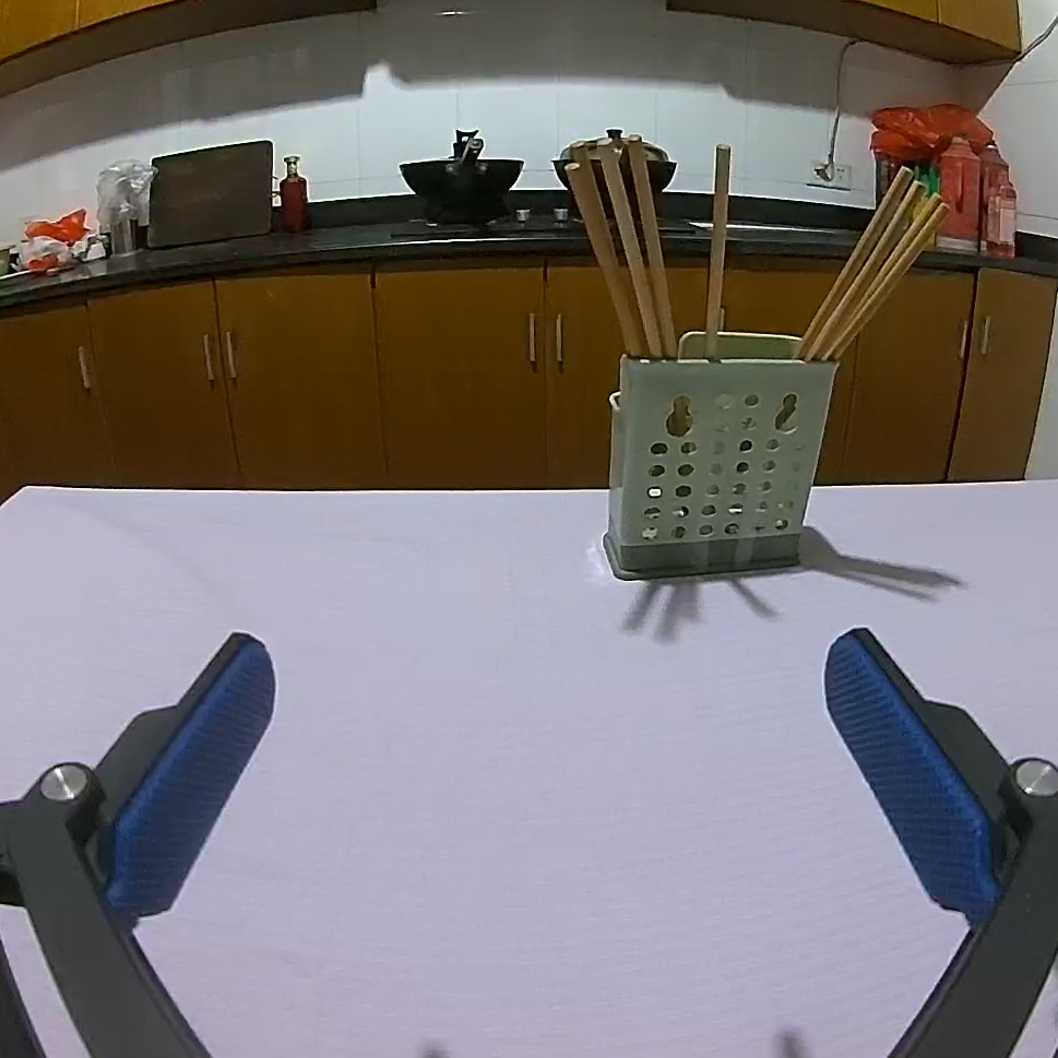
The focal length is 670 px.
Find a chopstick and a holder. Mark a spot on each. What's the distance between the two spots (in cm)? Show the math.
Chopstick: at (582, 178), depth ≈ 29.0 cm
Holder: at (715, 444), depth ≈ 40.0 cm
Offset in the image plane ≈ 14.8 cm
Depth offset = 40.0 - 29.0 = 11.0 cm
Distance = √(offset in the image plane² + depth offset²) = √(14.8² + 11.0²) = 18.4 cm
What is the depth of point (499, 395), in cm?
156.0
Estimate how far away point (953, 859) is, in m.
0.062
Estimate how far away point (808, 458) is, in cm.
41.0
